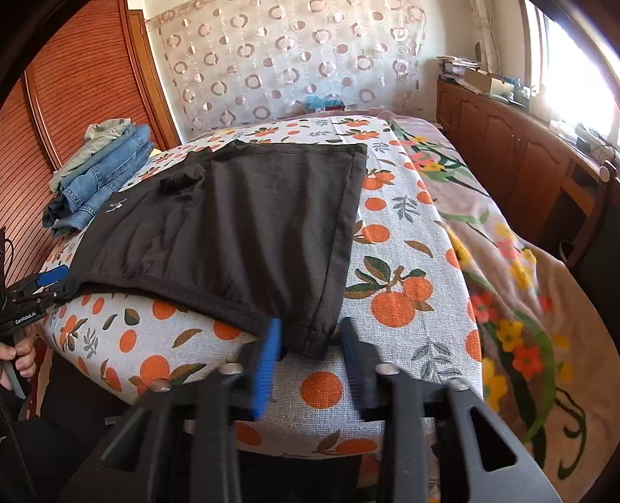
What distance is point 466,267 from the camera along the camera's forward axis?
433 mm

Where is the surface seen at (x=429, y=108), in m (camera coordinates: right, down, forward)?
(1.046, -1.341, 1.594)

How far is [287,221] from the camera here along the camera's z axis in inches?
8.17

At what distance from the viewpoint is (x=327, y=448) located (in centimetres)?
10.1

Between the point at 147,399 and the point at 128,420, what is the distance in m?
0.012

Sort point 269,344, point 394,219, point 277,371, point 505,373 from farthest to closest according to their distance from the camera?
1. point 505,373
2. point 394,219
3. point 277,371
4. point 269,344

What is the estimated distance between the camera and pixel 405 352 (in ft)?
0.411

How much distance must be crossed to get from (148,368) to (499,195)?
1624 millimetres

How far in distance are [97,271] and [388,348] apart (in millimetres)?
294

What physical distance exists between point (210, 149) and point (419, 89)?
199.1 centimetres

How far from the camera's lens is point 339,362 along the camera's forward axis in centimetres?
12.4

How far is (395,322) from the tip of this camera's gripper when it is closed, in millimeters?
53

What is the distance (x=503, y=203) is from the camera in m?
1.043

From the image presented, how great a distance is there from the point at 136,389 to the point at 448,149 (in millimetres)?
1212

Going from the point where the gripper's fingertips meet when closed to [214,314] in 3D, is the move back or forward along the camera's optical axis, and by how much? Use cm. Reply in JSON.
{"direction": "forward", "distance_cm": 2.9}

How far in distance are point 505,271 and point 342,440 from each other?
494mm

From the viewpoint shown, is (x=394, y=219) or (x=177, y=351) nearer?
(x=177, y=351)

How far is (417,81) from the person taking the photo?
56.75 inches

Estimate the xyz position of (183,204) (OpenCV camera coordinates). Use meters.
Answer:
(-0.152, -0.076, 0.270)

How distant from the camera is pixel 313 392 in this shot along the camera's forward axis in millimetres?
114

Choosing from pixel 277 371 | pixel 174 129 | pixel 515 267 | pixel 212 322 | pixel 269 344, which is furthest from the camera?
pixel 174 129

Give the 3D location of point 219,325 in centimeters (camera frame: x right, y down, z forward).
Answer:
(-5.9, 4.1, 15.7)

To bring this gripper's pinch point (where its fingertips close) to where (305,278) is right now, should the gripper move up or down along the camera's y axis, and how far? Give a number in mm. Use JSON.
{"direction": "up", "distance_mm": 28}

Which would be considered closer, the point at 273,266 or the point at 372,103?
the point at 273,266

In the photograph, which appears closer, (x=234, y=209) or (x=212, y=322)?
(x=212, y=322)

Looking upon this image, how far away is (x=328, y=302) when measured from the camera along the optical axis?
14.6cm

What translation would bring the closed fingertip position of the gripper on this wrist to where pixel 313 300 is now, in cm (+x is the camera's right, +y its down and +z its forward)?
(0.3, -1.6, 1.6)
